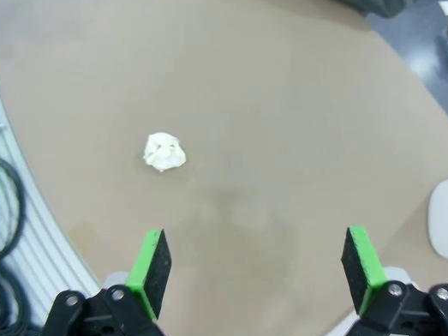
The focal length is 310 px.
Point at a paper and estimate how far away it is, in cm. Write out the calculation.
Pixel: (164, 153)
Edge pixels: (157, 133), (168, 168)
Size in pixels = √((168 - 157)² + (168 - 133)²) = 37 px
Real size ≈ 4.9 cm
Distance = focal length · real size / size in pixels = 310 · 4.9 / 37 = 41.1 cm
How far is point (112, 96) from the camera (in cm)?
42.1
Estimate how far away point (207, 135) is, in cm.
42.5
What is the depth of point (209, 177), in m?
0.412
